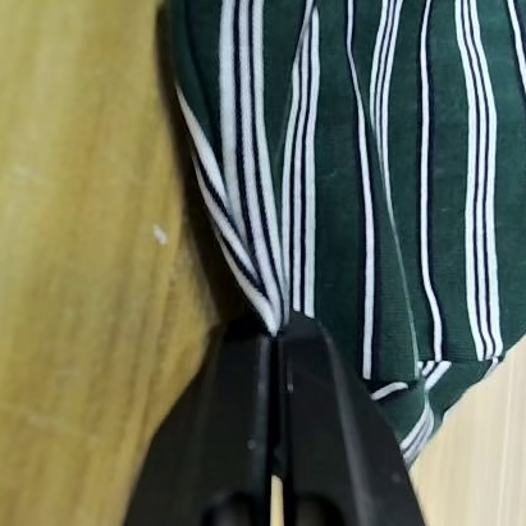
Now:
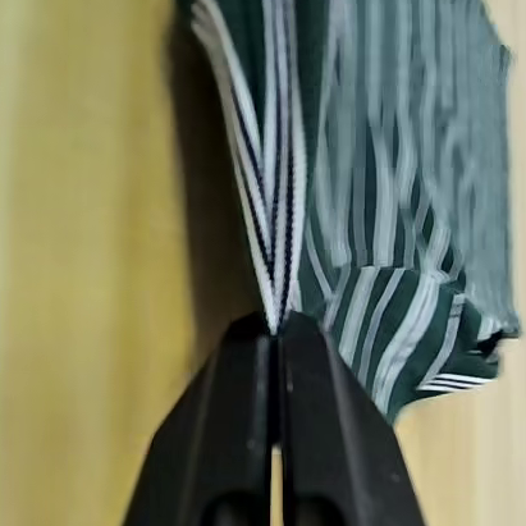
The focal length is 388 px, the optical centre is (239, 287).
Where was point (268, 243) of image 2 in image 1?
moved
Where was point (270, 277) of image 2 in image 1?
moved
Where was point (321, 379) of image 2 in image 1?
on the gripper
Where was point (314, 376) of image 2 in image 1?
on the gripper
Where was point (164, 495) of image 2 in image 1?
on the gripper
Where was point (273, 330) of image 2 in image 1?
on the gripper
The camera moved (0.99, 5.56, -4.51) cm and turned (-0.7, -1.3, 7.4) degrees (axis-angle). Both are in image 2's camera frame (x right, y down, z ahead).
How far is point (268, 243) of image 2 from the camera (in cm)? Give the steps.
Match in image 1: it moved, so can't triangulate
Depth ≈ 8.2 cm
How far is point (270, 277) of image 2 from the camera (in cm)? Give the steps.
Match in image 1: it moved, so can't triangulate
Depth ≈ 8.1 cm
